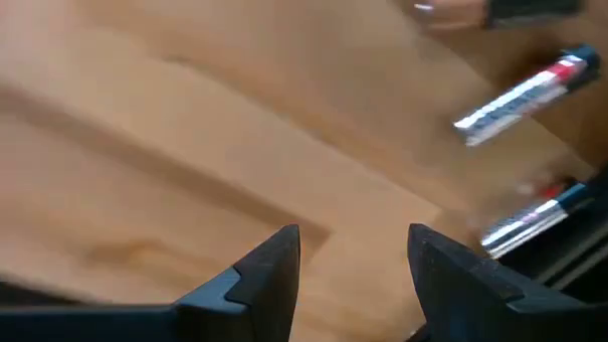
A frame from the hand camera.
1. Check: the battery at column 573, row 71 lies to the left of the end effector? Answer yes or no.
No
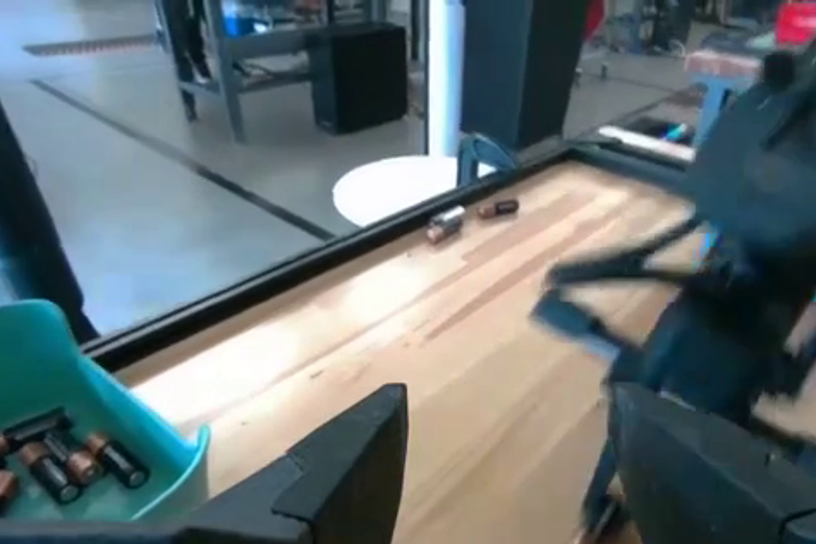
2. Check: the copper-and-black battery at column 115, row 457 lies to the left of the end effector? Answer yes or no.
Yes
